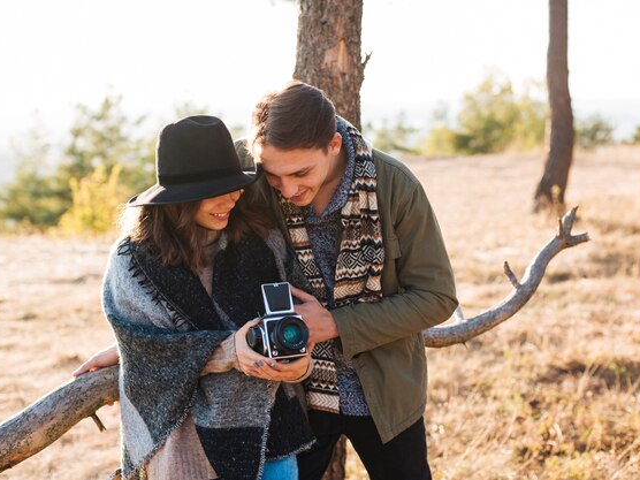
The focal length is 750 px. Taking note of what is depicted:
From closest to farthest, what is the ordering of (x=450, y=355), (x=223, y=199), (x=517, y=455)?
1. (x=223, y=199)
2. (x=517, y=455)
3. (x=450, y=355)

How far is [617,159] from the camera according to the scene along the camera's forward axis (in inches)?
670

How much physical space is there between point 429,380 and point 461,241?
4.51m

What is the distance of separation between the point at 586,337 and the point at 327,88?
11.3ft

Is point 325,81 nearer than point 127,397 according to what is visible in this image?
No

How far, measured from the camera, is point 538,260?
3.13 m

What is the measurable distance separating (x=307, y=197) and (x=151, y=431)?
2.51 ft

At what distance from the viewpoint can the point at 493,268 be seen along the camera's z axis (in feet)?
25.0

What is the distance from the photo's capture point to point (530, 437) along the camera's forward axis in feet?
12.5

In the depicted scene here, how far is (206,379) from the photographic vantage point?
80.9 inches

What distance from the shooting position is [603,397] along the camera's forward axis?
13.9ft

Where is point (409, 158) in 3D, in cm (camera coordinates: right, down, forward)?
(242, -222, 2035)

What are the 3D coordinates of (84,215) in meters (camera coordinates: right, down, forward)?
(-4.38, -0.45, 14.02)

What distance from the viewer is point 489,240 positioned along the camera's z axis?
8859mm

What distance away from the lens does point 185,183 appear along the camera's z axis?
202cm

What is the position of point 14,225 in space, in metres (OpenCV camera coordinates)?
(-9.63, -0.47, 23.76)

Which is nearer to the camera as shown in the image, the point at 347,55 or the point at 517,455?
the point at 347,55

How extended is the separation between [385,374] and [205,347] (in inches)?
22.0

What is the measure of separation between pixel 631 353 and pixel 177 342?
12.7 ft

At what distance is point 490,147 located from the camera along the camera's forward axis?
88.5ft

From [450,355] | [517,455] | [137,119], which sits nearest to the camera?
[517,455]

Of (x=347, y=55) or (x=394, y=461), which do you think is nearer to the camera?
(x=394, y=461)

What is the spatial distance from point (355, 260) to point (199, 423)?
0.62 metres
